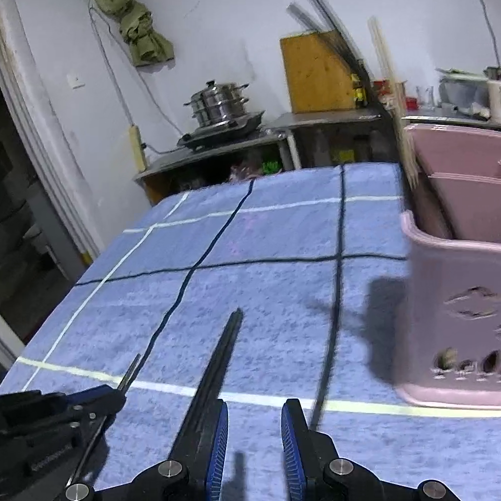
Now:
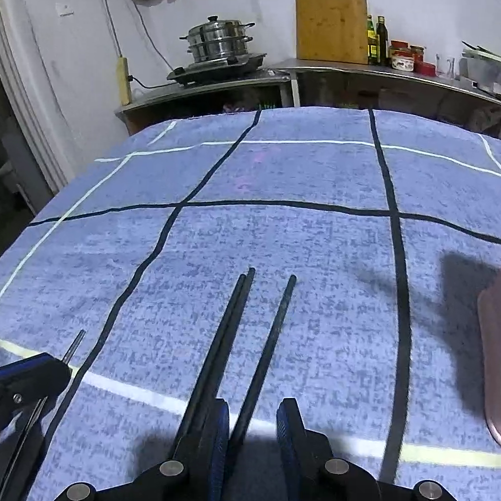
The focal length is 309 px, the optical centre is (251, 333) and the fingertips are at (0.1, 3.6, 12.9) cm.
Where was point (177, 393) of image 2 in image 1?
[191, 384]
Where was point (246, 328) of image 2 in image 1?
[233, 344]
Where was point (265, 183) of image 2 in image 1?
[252, 246]
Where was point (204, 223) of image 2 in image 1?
[209, 280]
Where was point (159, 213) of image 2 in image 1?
[178, 275]
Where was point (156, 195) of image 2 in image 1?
[175, 262]
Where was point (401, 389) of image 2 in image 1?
[326, 368]
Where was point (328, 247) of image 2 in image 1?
[289, 288]
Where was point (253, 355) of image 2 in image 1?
[237, 358]
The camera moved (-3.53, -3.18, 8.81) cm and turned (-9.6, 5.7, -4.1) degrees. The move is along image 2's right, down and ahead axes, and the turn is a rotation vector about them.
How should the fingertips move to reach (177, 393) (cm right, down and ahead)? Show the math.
Match in image 1: (191, 384)
Lens distortion: small
With the camera's turn undone = (191, 384) rotated by (9.6, -5.7, 4.1) degrees = (158, 327)
Disparity in y = 327 - 393 = -66 px
Pixels from centre = 327 - 333 = -6 px
Depth = (focal length · move down - pixels from centre · move ahead) / disparity = (309 · (-3.18) - (-6) · 8.81) / (-66) = (-982.62 - (-52.86)) / (-66) = -929.76 / (-66) = 14.1 cm
Right of the camera = (x - centre x) · depth / focal length = (177 - 251) · 14.1 / 309 = -3.4 cm
Down from the camera = (y - centre y) · depth / focal length = (393 - 333) · 14.1 / 309 = 2.7 cm
From the fingertips = (right, down, depth) - fingertips = (-3.4, 2.7, 14.1) - (0.1, 3.6, 12.9) = (-3.5, -0.9, 1.2) cm
Would the fingertips close on that exact spot? maybe
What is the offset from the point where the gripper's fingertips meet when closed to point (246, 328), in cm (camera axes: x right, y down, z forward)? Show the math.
Match in image 1: (233, 344)
Lens distortion: small
With the camera's turn undone = (233, 344) rotated by (9.6, -5.7, 4.1) degrees = (203, 289)
Disparity in x = 203 - 246 = -43 px
Pixels from centre = 203 - 251 = -48 px
Depth = (focal length · move right - pixels from centre · move ahead) / disparity = (309 · (-3.53) - (-48) · 8.81) / (-43) = (-1090.77 - (-422.88)) / (-43) = -667.89 / (-43) = 15.5 cm
Right of the camera = (x - centre x) · depth / focal length = (246 - 251) · 15.5 / 309 = -0.3 cm
Down from the camera = (y - centre y) · depth / focal length = (328 - 333) · 15.5 / 309 = -0.3 cm
From the fingertips = (right, down, depth) - fingertips = (-0.3, -0.3, 15.5) - (0.1, 3.6, 12.9) = (-0.4, -3.9, 2.6) cm
Would the fingertips close on that exact spot? no
